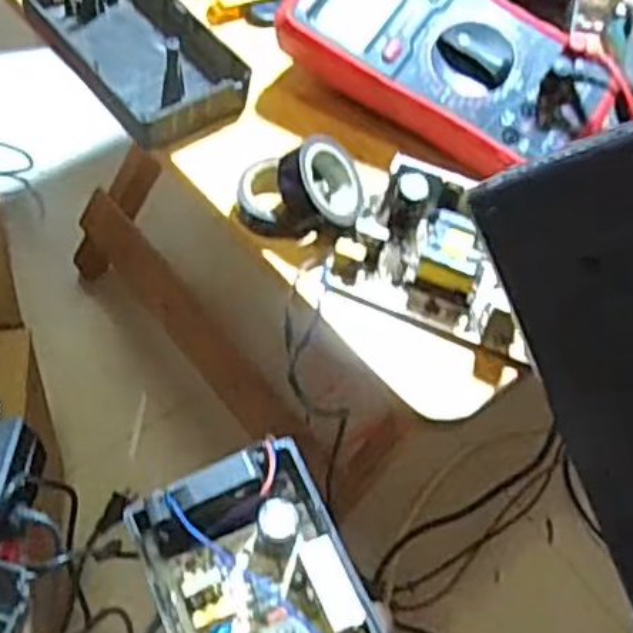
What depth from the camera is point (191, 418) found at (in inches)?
39.01

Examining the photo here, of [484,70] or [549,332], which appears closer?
[549,332]

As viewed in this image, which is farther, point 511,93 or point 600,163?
point 511,93

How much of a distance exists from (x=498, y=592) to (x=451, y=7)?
64.3 centimetres

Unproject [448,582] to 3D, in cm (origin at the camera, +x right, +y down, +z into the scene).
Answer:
(13.3, 27.1, 91.4)

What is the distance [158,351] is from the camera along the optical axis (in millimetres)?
1010

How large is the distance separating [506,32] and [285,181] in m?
0.15

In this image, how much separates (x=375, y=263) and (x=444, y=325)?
4.8cm

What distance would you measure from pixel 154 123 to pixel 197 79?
0.06 metres

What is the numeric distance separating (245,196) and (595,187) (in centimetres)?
21.7

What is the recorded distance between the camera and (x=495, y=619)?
0.91m

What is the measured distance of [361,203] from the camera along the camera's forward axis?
0.46 metres

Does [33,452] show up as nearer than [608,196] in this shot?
No

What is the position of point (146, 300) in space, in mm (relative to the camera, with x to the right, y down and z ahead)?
(-201, -20, 992)

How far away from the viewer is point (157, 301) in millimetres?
981

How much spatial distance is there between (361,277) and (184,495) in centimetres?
15.1

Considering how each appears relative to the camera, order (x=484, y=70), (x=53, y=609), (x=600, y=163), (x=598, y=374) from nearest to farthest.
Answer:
(x=600, y=163) < (x=598, y=374) < (x=484, y=70) < (x=53, y=609)

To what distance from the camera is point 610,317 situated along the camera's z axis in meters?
0.29

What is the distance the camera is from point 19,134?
3.661ft

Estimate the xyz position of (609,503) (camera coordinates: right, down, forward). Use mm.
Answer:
(104, 66, 321)

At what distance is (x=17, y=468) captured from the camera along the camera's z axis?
0.59 metres

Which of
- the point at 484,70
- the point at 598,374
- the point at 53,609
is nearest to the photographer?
the point at 598,374

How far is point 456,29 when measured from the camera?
18.57 inches
